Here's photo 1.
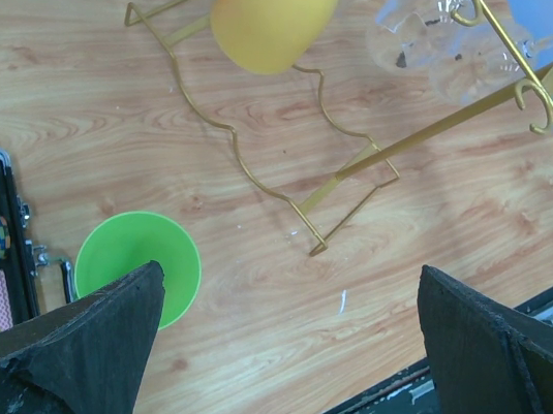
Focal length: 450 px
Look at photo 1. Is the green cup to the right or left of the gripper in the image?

left

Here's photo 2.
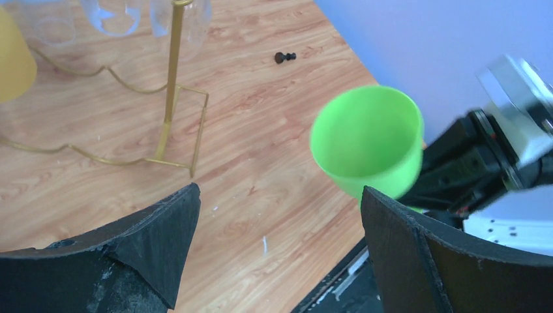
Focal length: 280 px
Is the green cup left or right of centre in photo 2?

right

